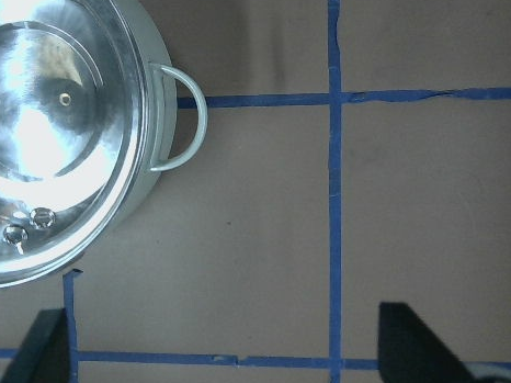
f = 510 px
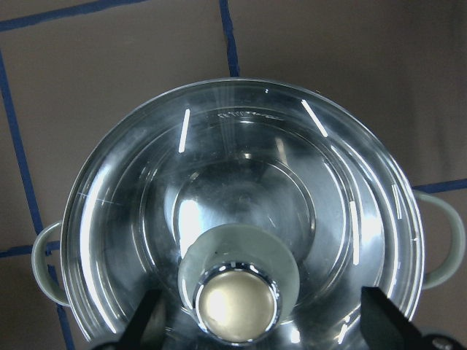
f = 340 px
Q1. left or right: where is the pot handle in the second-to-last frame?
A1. left

